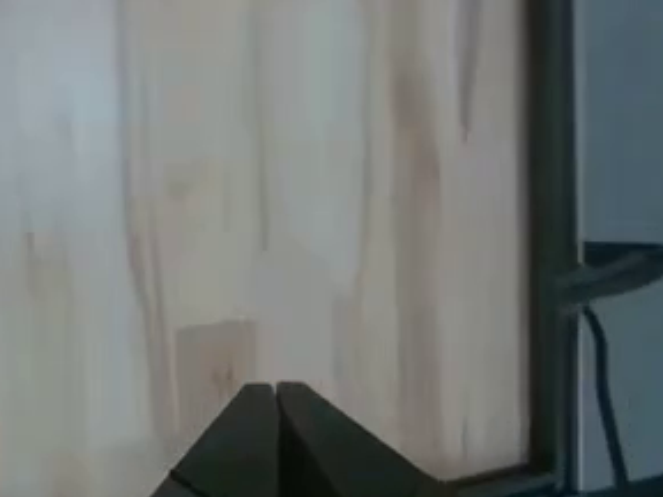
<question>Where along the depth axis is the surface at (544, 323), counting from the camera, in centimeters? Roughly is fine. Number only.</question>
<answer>47</answer>
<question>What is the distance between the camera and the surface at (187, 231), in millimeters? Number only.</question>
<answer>354</answer>
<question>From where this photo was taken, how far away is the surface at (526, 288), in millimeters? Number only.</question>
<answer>471</answer>
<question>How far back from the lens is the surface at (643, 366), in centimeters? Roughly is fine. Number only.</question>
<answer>181</answer>
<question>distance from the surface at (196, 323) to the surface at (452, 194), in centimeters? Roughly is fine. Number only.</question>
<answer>17</answer>
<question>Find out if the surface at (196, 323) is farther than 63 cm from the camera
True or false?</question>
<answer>false</answer>
